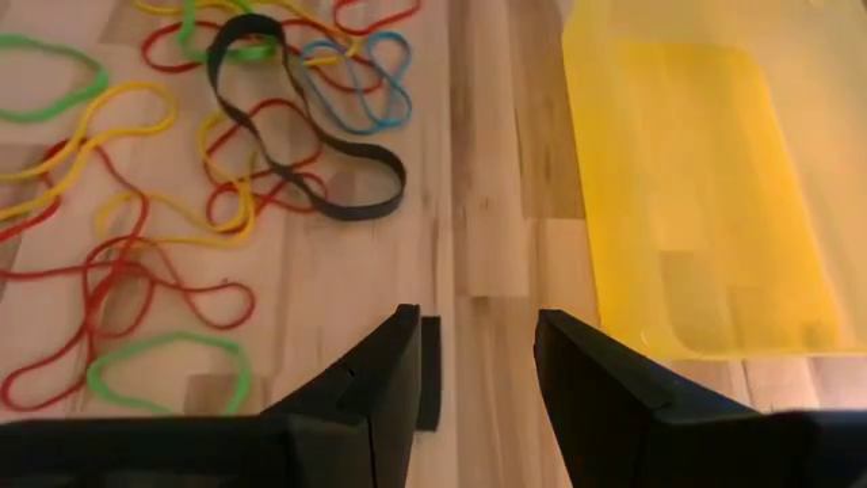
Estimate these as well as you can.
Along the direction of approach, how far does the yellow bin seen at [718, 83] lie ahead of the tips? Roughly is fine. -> 0.26 metres
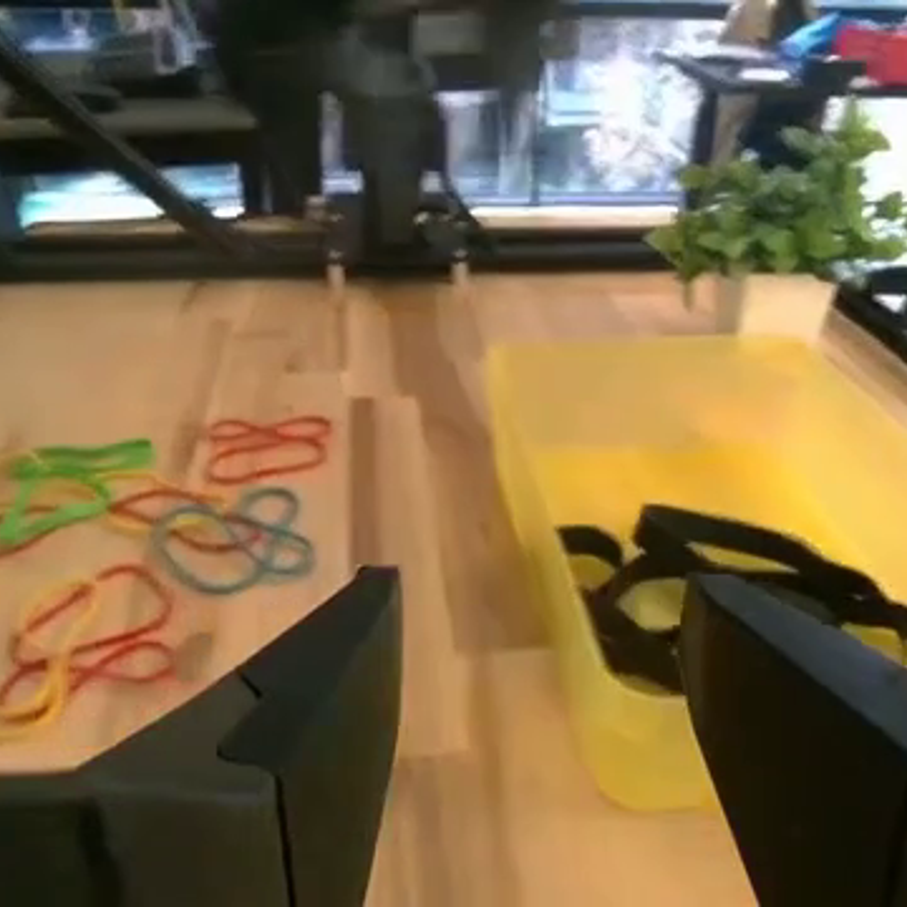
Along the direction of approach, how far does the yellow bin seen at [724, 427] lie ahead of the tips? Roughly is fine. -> 0.37 metres
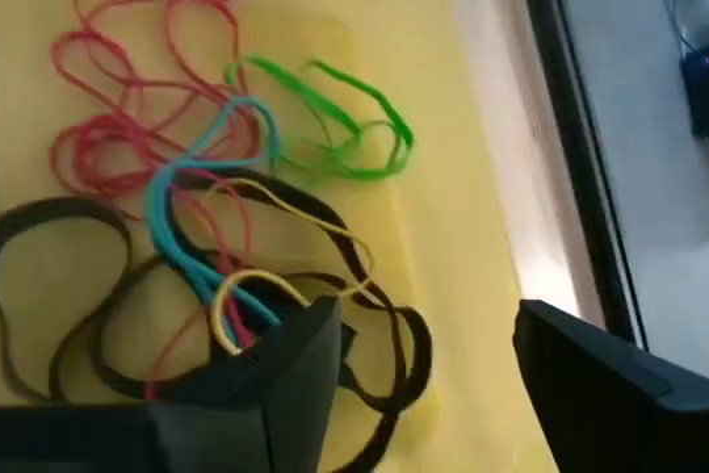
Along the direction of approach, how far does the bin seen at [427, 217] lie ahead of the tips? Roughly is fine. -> 0.13 metres
